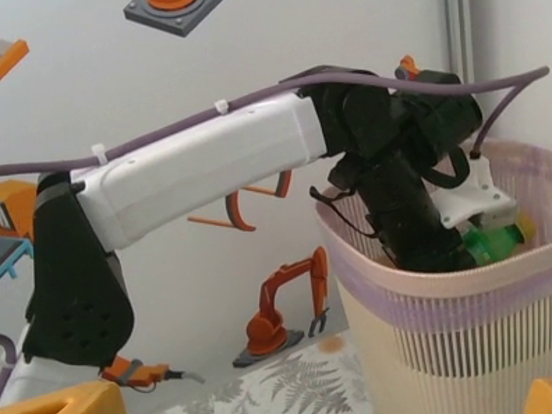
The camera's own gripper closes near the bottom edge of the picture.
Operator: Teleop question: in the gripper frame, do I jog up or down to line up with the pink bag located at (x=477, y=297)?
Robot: To aim directly at the pink bag located at (x=477, y=297), the end effector must shift, in its own frame, down.
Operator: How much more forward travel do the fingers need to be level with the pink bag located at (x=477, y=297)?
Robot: The pink bag located at (x=477, y=297) lies ahead of the gripper tips, along the gripper axis, by 10.3 in.
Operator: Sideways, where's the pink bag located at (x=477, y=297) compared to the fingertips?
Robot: For the fingers to line up with the pink bag located at (x=477, y=297), the hand should shift 4.4 in to the right.
